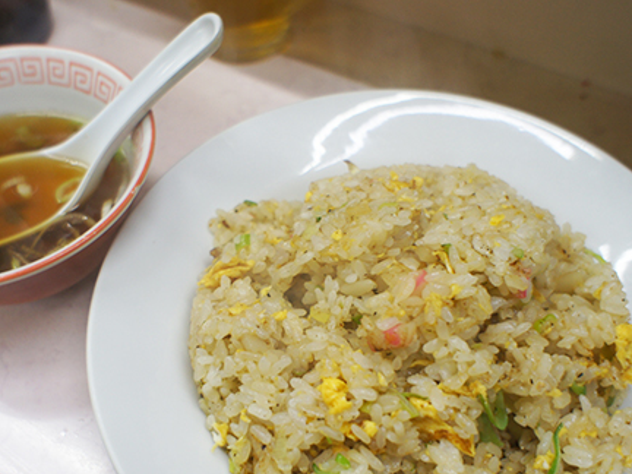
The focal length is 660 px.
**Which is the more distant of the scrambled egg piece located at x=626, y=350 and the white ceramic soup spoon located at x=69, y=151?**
the white ceramic soup spoon

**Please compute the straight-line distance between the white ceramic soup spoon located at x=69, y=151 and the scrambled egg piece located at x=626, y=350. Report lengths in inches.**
8.5 in

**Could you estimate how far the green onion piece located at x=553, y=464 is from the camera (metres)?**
0.196 m

